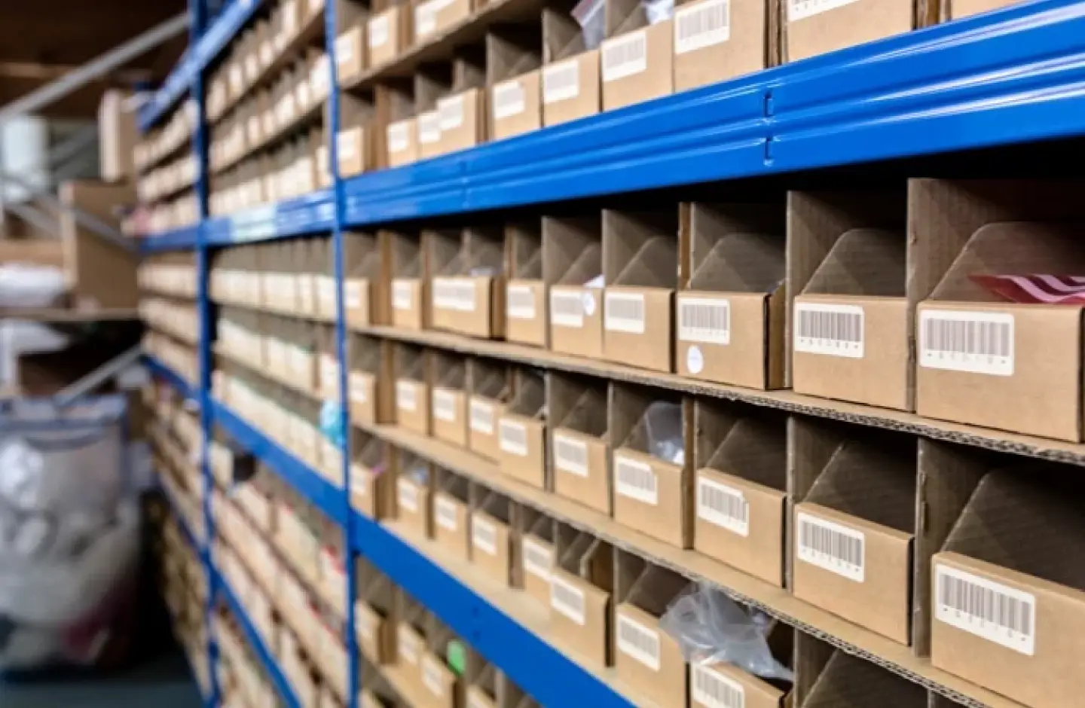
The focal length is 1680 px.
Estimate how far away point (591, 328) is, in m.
1.443
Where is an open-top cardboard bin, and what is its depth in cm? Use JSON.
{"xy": [854, 524], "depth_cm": 112.5}
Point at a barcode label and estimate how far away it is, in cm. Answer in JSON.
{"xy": [986, 608], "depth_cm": 102.2}
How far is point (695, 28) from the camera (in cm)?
123.4
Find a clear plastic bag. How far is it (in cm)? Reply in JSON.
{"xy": [722, 632], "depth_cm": 130.5}
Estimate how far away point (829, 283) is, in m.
1.176
